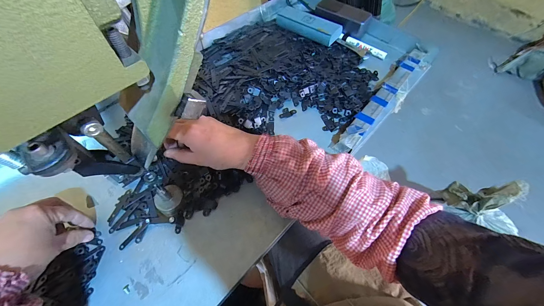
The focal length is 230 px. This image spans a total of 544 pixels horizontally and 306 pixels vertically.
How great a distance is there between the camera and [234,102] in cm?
42.1

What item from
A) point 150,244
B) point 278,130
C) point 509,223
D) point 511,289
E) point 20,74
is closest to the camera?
point 20,74

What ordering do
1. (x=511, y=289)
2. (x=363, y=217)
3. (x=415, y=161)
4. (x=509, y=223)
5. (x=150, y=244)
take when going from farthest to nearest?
(x=415, y=161) → (x=509, y=223) → (x=150, y=244) → (x=363, y=217) → (x=511, y=289)

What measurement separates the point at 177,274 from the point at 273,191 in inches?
6.46

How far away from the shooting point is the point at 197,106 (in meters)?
0.193

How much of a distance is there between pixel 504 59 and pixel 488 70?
0.114 metres

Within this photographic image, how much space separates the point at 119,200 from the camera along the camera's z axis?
1.134 feet

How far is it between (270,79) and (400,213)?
330mm

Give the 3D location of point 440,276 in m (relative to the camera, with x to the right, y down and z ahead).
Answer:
(0.166, 0.122, 0.225)

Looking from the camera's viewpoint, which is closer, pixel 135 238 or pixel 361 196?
pixel 361 196

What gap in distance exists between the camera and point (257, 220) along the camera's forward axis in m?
0.337

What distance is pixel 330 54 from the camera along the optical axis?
522mm

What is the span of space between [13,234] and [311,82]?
46.3cm

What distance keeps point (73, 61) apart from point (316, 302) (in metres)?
0.514

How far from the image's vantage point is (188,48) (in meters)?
0.164

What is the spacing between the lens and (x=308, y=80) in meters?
0.463

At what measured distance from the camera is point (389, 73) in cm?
50.3

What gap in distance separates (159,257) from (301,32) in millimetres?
541

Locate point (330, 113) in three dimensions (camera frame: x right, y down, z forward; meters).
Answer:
(0.112, -0.075, 0.435)

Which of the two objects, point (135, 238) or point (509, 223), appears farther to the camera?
point (509, 223)

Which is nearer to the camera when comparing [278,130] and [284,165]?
[284,165]

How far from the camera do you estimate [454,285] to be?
213 millimetres

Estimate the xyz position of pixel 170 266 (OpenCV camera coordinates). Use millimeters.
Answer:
(-134, 150, 303)
